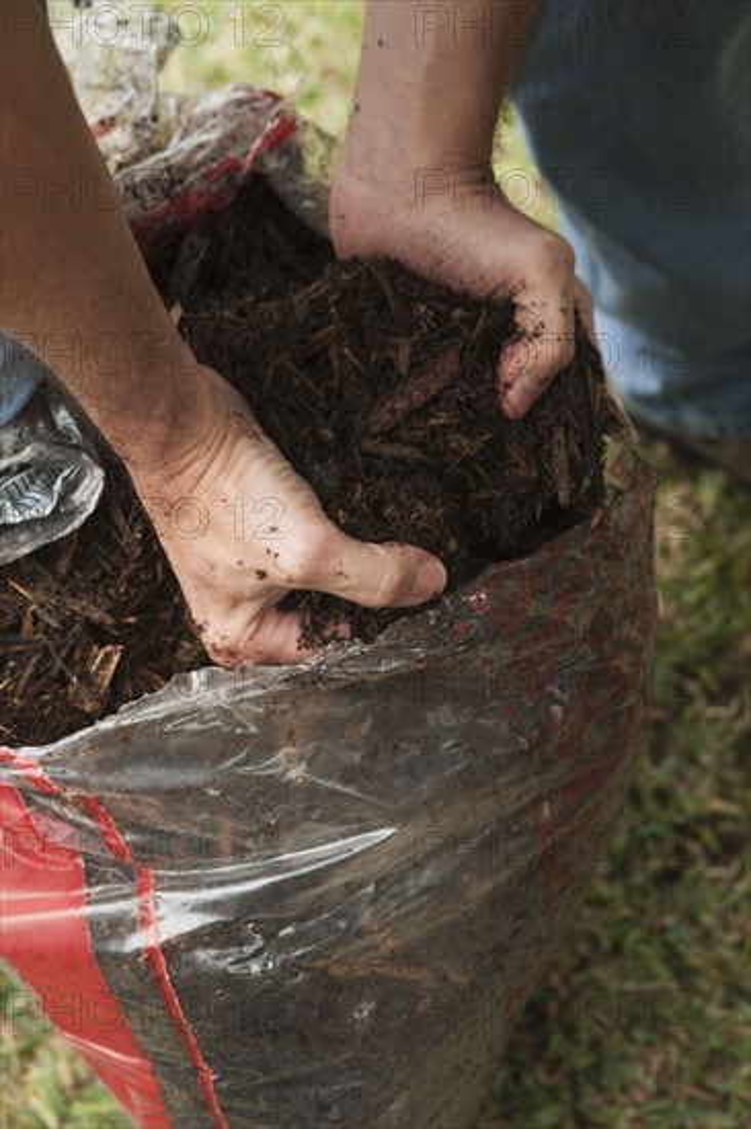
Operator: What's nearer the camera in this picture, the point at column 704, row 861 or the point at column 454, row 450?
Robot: The point at column 454, row 450
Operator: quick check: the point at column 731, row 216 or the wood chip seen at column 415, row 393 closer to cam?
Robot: The wood chip seen at column 415, row 393
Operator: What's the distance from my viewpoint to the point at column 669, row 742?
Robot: 4.2 ft
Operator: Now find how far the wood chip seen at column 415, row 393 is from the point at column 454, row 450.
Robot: 0.1 ft
